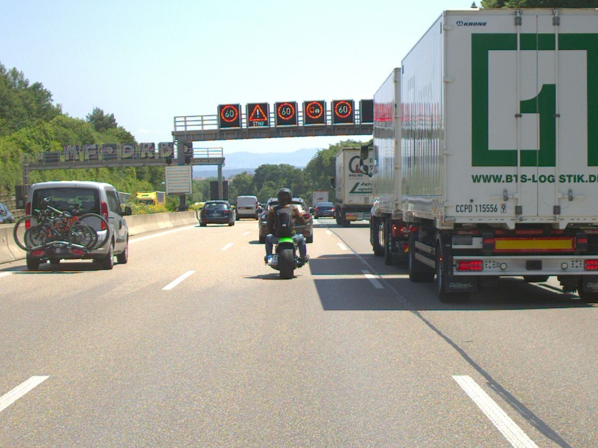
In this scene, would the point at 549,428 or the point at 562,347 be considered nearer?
the point at 549,428

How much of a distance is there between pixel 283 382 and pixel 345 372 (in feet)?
3.13

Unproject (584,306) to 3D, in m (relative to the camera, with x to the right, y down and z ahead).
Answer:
(3.87, 1.11, 20.07)

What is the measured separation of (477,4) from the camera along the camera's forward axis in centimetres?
1925

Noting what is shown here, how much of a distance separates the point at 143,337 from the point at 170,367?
9.12 feet

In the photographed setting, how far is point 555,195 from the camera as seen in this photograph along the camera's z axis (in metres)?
19.3

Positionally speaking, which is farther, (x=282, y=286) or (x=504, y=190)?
(x=282, y=286)

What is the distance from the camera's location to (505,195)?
19380mm

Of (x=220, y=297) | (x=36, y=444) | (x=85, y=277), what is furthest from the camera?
(x=85, y=277)

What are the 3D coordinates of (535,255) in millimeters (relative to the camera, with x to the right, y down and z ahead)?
(3148, 417, 19671)

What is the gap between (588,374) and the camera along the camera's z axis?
1273cm

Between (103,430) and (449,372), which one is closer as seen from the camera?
(103,430)

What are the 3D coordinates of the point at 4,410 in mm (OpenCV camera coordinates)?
(-2085, 1311, 10513)

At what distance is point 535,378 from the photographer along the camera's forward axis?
1244cm

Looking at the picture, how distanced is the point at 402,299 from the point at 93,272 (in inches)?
358

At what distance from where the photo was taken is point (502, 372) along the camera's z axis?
12849mm

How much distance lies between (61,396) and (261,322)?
676 centimetres

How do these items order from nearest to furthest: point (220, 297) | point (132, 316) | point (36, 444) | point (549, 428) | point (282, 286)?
point (36, 444), point (549, 428), point (132, 316), point (220, 297), point (282, 286)

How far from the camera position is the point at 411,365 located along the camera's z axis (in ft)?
43.5

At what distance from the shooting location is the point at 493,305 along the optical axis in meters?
20.4

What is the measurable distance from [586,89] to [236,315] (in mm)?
5427

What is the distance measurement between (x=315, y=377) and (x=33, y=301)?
30.6ft

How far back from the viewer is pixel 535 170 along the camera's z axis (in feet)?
63.4
